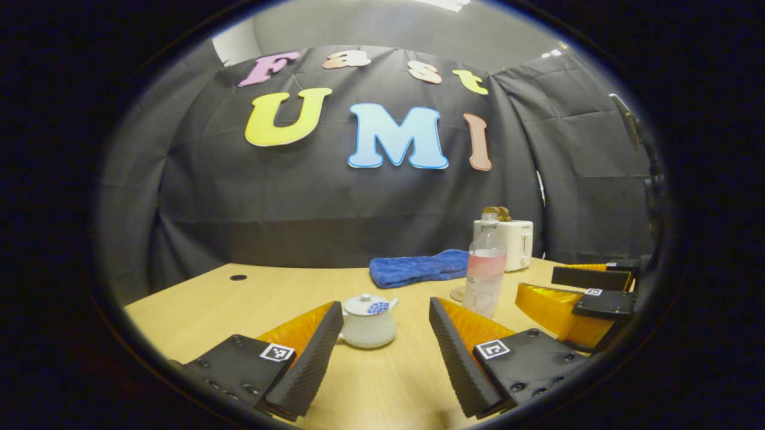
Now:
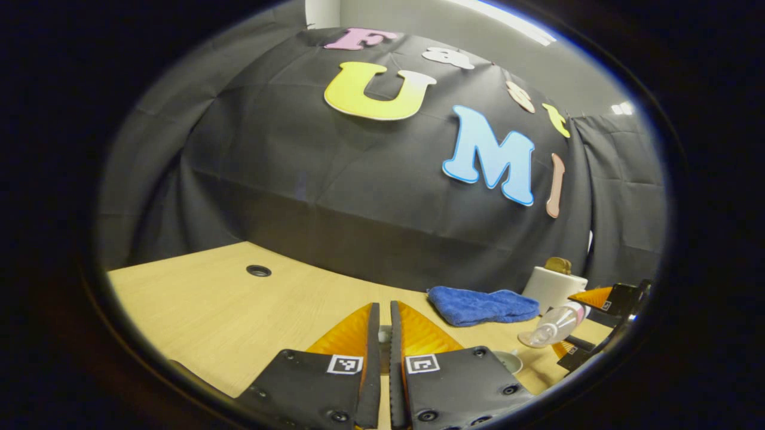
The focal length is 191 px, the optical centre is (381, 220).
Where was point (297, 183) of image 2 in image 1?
[246, 209]
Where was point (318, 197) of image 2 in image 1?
[264, 215]
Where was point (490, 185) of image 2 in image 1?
[396, 162]
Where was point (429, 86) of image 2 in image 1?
[326, 97]
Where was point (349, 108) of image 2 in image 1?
[265, 141]
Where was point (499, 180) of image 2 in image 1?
[404, 155]
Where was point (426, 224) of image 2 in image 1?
[348, 212]
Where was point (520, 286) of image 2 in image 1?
[468, 243]
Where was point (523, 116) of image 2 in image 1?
[428, 90]
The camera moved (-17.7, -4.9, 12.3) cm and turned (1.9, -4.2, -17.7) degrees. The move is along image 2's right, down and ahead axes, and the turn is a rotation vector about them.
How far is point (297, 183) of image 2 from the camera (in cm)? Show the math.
Same point in image 1: (246, 209)
Lens distortion: too large to triangulate
Estimated depth ≈ 47.0 cm
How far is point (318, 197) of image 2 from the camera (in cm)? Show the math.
Same point in image 1: (264, 215)
Lens distortion: too large to triangulate
Estimated depth ≈ 48.5 cm
